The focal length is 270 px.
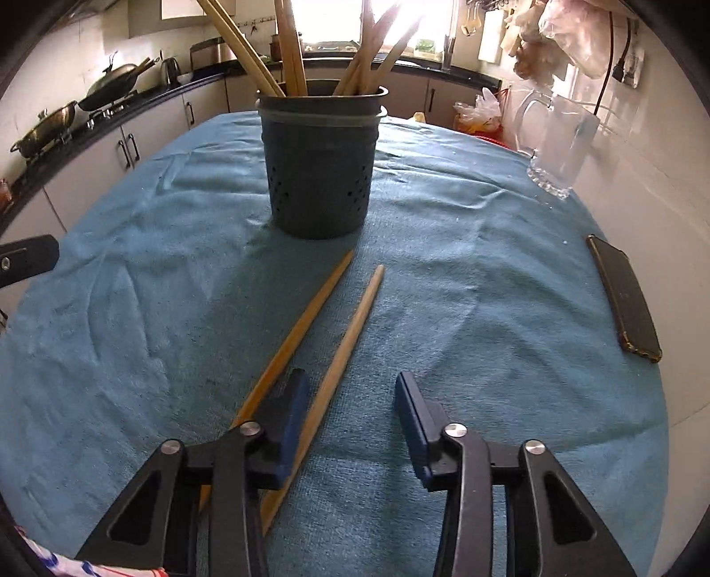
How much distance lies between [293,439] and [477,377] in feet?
0.336

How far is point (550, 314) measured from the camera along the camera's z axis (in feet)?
0.535

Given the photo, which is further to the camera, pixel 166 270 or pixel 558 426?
pixel 166 270

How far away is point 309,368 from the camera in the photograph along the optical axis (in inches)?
5.27

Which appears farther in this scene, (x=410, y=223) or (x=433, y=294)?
(x=410, y=223)

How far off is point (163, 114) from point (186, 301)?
4.085ft

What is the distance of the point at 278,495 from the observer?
0.308 feet

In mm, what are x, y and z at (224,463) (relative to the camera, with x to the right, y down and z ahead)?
(-35, 43, 61)

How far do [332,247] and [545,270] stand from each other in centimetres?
18.2

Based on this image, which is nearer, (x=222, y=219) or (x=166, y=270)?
(x=166, y=270)

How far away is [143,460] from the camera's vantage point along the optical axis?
9.3 centimetres

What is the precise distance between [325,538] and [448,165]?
0.364 m

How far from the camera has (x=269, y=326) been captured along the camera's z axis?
146mm

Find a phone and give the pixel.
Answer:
(626, 298)

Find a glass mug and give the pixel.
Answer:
[557,142]

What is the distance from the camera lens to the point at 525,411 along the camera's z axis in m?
0.122

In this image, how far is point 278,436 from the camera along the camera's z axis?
75 millimetres

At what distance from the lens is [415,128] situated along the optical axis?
0.370m

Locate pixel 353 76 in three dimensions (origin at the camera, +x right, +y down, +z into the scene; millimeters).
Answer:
(2, -160, 139)

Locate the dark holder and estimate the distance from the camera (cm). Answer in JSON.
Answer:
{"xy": [321, 164], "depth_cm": 14.1}
